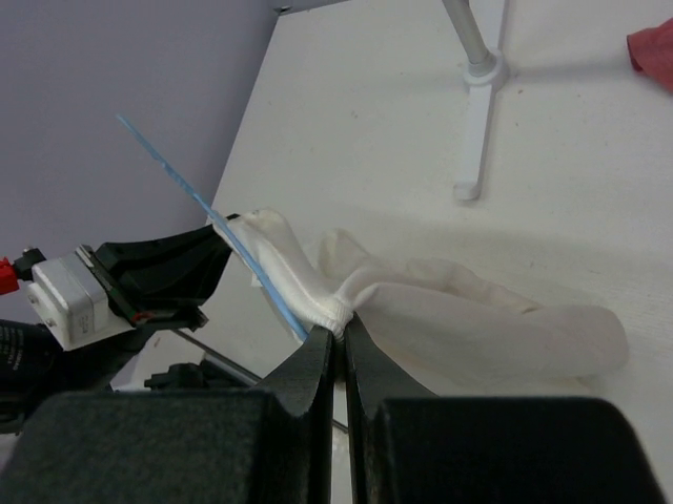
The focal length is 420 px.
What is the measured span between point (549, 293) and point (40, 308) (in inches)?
18.23

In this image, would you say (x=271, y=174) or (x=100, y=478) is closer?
(x=100, y=478)

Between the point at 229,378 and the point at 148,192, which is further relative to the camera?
the point at 148,192

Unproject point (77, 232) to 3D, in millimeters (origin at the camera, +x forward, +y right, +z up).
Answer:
(718, -469, 45)

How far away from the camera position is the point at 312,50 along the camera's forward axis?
2.631 ft

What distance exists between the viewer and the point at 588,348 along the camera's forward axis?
1.273ft

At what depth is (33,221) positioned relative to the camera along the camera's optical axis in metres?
0.665

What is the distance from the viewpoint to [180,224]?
2.839ft

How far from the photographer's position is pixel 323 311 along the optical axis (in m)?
0.135

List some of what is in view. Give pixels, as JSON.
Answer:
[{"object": "hanger wire", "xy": [252, 268]}]

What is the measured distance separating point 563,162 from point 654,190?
98mm

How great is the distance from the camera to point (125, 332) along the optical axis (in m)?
0.322

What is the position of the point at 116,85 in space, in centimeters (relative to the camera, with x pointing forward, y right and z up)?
(72.2, -40.4, 30.6)

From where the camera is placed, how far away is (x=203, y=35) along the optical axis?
0.826m

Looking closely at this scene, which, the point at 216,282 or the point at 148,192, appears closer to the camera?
the point at 216,282

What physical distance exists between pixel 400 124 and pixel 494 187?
0.630ft

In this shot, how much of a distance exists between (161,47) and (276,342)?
59.0cm

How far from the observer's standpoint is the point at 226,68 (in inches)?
34.61
